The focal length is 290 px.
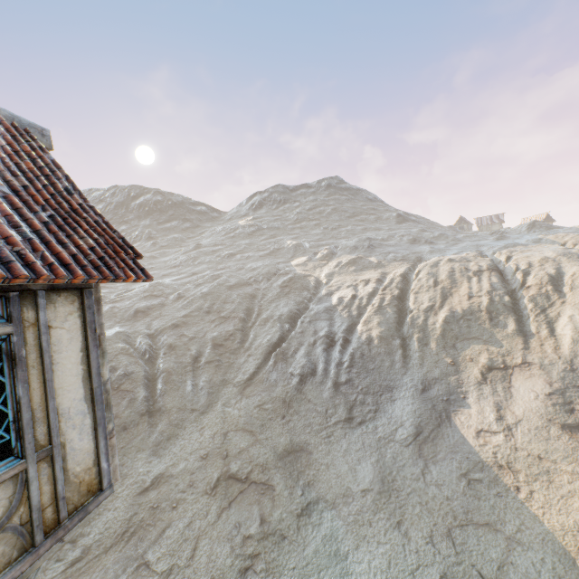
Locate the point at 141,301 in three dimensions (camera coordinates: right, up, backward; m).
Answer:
(-19.58, -1.62, -38.31)

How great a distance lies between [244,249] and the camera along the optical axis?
2506 inches

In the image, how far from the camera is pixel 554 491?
12.8 metres

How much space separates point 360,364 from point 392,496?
9879 millimetres

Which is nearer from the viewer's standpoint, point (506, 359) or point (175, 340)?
point (506, 359)

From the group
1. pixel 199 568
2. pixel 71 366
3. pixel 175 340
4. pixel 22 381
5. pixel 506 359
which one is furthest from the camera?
pixel 175 340

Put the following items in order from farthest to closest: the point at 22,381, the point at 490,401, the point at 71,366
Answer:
the point at 490,401 → the point at 71,366 → the point at 22,381

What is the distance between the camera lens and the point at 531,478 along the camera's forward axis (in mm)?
13594

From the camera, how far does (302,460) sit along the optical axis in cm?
1727

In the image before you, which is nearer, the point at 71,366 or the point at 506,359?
the point at 71,366

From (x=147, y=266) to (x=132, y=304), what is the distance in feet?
80.6

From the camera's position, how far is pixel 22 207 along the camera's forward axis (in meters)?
3.57

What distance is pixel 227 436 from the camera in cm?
1891

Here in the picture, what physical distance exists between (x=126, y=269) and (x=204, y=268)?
50.8 m

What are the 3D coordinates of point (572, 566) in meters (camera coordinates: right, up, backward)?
(10.18, -9.98, -10.42)

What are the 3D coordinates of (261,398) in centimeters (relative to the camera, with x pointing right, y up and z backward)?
(-209, -824, -2189)

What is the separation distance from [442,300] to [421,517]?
64.5 ft

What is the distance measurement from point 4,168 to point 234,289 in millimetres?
36685

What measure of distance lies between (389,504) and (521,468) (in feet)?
22.0

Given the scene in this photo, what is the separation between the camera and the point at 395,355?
2361 centimetres

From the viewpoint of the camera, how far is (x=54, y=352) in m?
3.49

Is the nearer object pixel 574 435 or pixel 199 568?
pixel 199 568

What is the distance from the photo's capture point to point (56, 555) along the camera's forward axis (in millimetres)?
13516
